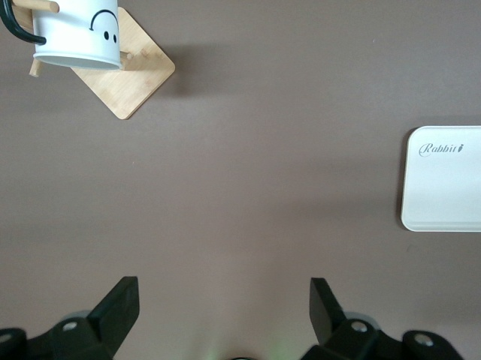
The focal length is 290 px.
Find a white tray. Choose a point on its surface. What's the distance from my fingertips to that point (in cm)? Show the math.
Where the fingertips would meet: at (224, 293), depth ≈ 16.4 cm
White tray: at (441, 196), depth ≈ 60.8 cm
Forward = object depth - fingertip depth = 60.8 - 16.4 = 44.4 cm
Right of the fingertips ≈ 42.8 cm
Down from the fingertips ≈ -3.3 cm
Straight-line distance = sqrt(forward^2 + right^2 + down^2) = sqrt(44.4^2 + 42.8^2 + (-3.3)^2) = 61.8 cm
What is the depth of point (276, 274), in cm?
65.5
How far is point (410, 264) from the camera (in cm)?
63.8
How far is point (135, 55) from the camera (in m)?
0.58
